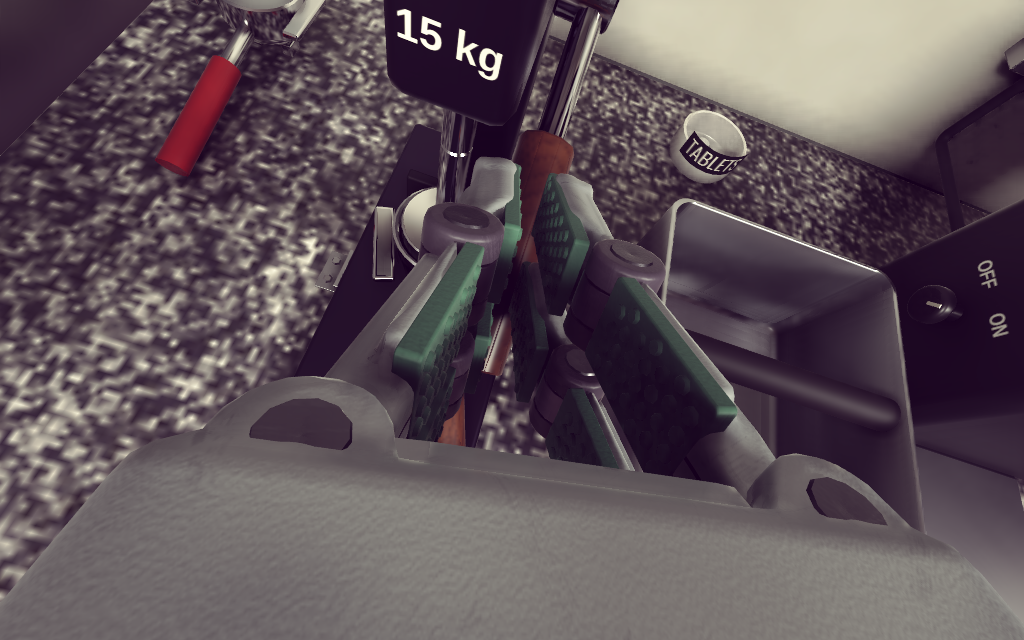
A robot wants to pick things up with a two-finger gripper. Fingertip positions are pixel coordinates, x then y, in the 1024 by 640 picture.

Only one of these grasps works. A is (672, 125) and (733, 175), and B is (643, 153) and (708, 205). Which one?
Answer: A

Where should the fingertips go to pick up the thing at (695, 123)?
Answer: [[668, 124], [736, 178]]

